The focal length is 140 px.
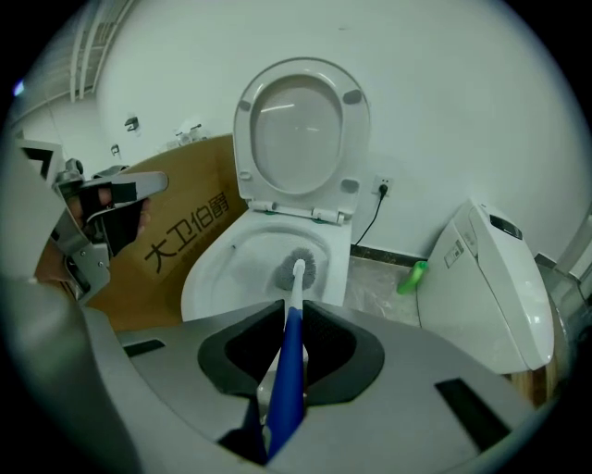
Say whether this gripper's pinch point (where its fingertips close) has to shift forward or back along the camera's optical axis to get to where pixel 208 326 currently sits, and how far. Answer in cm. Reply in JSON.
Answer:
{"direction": "back", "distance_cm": 4.8}

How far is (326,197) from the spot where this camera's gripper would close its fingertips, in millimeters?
304

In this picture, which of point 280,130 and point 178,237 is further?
point 178,237

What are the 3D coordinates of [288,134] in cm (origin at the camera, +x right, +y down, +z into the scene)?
(-2.0, -25.2, 30.9)

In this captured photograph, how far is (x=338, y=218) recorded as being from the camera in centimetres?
37.3

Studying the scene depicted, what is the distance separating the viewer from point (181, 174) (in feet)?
1.018

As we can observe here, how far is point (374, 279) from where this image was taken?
69.1cm

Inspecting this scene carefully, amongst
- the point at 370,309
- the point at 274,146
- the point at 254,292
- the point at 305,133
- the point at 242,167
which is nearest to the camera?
the point at 305,133

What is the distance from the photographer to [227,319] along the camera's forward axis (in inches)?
2.66

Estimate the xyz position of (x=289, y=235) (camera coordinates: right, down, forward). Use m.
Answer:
(-0.021, 0.005, 0.469)

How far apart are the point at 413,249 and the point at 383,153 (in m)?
0.539

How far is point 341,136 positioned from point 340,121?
0.036 metres

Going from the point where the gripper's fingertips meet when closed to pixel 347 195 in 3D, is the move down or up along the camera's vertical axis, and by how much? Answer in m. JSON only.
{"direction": "up", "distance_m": 0.149}

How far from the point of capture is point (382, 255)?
2.413 feet

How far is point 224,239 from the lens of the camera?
37.7 cm

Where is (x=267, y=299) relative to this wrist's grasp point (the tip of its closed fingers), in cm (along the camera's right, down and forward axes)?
(-8.6, 16.1, 32.1)

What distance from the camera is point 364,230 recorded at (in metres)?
0.677

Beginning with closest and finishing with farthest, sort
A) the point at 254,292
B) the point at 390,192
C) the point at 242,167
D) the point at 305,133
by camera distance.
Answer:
the point at 305,133 < the point at 242,167 < the point at 254,292 < the point at 390,192

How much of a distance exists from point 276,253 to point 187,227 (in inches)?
11.89

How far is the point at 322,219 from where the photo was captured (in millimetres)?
395

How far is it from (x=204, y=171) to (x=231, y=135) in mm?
182

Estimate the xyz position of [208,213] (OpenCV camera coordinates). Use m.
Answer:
(-0.303, -0.072, 0.435)

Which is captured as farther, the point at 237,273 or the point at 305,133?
the point at 237,273

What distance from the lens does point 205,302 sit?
0.868ft

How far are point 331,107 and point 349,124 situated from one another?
0.058m

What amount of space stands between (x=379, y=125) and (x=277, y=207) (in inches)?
18.57

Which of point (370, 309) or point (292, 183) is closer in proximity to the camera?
point (292, 183)
